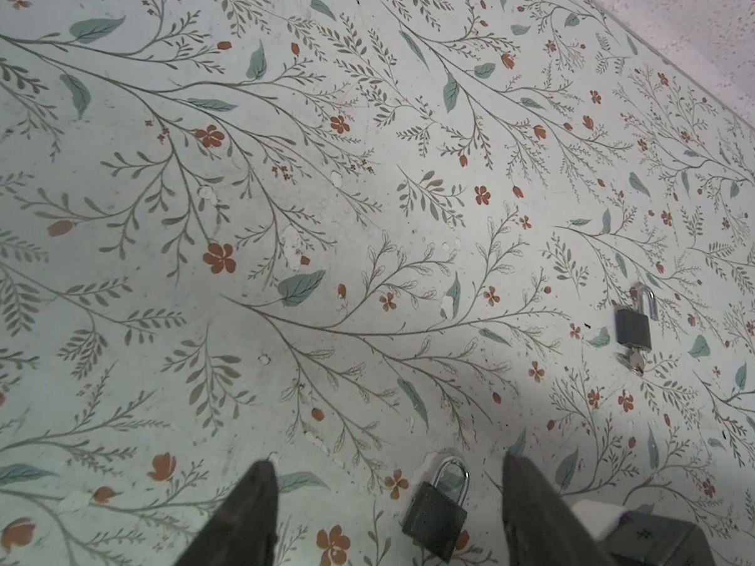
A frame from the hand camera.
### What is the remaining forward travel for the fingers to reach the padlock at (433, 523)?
about 88 mm

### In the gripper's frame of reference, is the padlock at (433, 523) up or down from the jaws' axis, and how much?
down by 158 mm

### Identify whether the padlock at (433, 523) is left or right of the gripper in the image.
right

